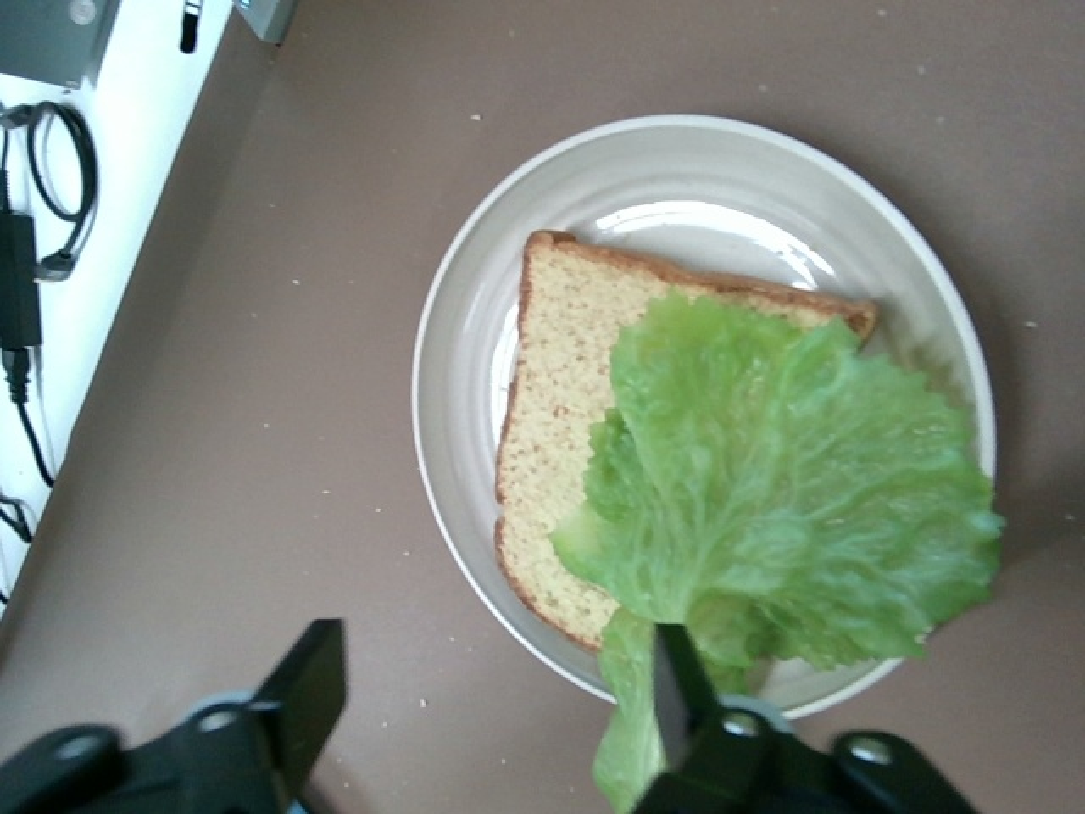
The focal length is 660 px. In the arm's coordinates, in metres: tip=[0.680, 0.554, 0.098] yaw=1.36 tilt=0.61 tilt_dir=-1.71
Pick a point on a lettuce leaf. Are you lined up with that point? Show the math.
Lettuce leaf: at (789, 496)
Where the gripper would land if lowered straight down: (607, 576)
Error right in the image ≈ 0.052 m
Error up in the image ≈ 0.034 m
Image right, in the arm's axes = (cos(yaw), sin(yaw)) = (cos(1.36), sin(1.36)) = (0.209, 0.978)
Image up, in the arm's axes = (-sin(yaw), cos(yaw)) = (-0.978, 0.209)
Move = error right × image right + error up × image up = 0.052 × (0.209, 0.978) + 0.034 × (-0.978, 0.209) = (-0.022, 0.058) m
New position = tip + move = (0.680, 0.554) + (-0.022, 0.058) = (0.658, 0.612) m
Length of the move = √((-0.022)² + 0.058²) = 0.062 m
Lined up (within 0.02 m)? 0.062 ≥ 0.02, so no
